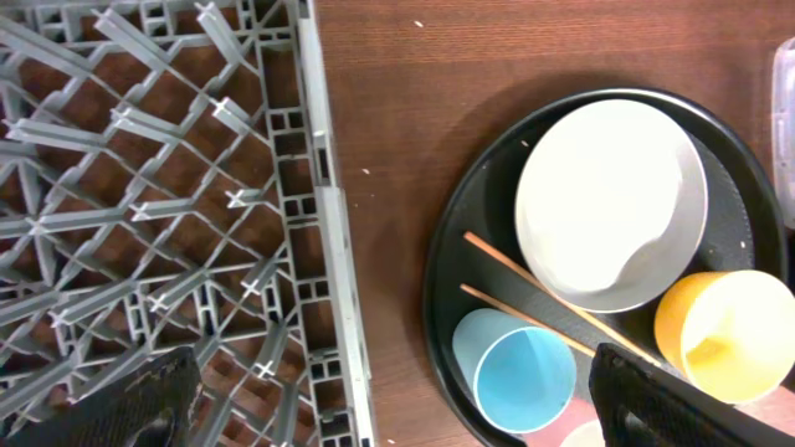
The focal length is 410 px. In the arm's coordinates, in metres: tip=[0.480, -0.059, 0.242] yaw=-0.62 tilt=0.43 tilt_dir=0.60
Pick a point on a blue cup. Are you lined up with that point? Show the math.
Blue cup: at (514, 358)
Where the gripper would land: (350, 249)
Offset right in the image ≈ 0.129 m
Offset up in the image ≈ -0.083 m
Image right, in the arm's axes = (cos(yaw), sin(yaw)) = (cos(-0.62), sin(-0.62)) = (0.814, -0.581)
Image up, in the arm's axes = (-sin(yaw), cos(yaw)) = (0.581, 0.814)
Move = offset right × image right + offset up × image up = 0.129 × (0.814, -0.581) + (-0.083) × (0.581, 0.814) = (0.057, -0.143) m
New position = tip + move = (0.480, -0.059) + (0.057, -0.143) = (0.537, -0.202) m
Length of the move = √(0.057² + (-0.143)²) = 0.154 m
Lined up (within 0.02 m)? 0.154 ≥ 0.02, so no
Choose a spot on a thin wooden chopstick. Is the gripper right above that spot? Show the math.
Thin wooden chopstick: at (470, 236)
Where the gripper would land: (350, 249)
Offset right in the image ≈ 0.102 m
Offset up in the image ≈ 0.012 m
Image right, in the arm's axes = (cos(yaw), sin(yaw)) = (cos(-0.62), sin(-0.62)) = (0.814, -0.581)
Image up, in the arm's axes = (-sin(yaw), cos(yaw)) = (0.581, 0.814)
Move = offset right × image right + offset up × image up = 0.102 × (0.814, -0.581) + 0.012 × (0.581, 0.814) = (0.090, -0.049) m
New position = tip + move = (0.480, -0.059) + (0.090, -0.049) = (0.570, -0.108) m
Length of the move = √(0.090² + (-0.049)²) = 0.102 m
Lined up (within 0.02 m)? 0.102 ≥ 0.02, so no
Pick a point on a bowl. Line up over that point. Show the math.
Bowl: at (611, 209)
Where the gripper would land: (350, 249)
Offset right in the image ≈ 0.239 m
Offset up in the image ≈ 0.038 m
Image right, in the arm's axes = (cos(yaw), sin(yaw)) = (cos(-0.62), sin(-0.62)) = (0.814, -0.581)
Image up, in the arm's axes = (-sin(yaw), cos(yaw)) = (0.581, 0.814)
Move = offset right × image right + offset up × image up = 0.239 × (0.814, -0.581) + 0.038 × (0.581, 0.814) = (0.217, -0.108) m
New position = tip + move = (0.480, -0.059) + (0.217, -0.108) = (0.697, -0.167) m
Length of the move = √(0.217² + (-0.108)²) = 0.242 m
Already lined up (within 0.02 m)? 0.242 ≥ 0.02, so no
